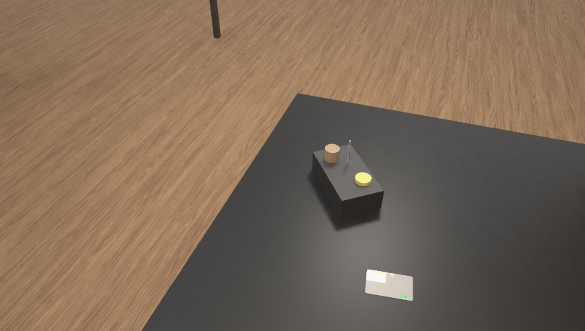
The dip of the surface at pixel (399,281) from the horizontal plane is 0°.
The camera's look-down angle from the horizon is 40°.
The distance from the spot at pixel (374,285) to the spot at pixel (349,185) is 22.7 cm.
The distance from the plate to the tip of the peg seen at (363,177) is 0.9 cm.
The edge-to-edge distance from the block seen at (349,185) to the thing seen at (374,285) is 14.2 cm.
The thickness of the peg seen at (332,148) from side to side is 3.4 cm.
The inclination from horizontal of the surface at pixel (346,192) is 0°.
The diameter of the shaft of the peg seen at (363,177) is 3.5 cm.
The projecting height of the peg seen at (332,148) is 2.9 cm.
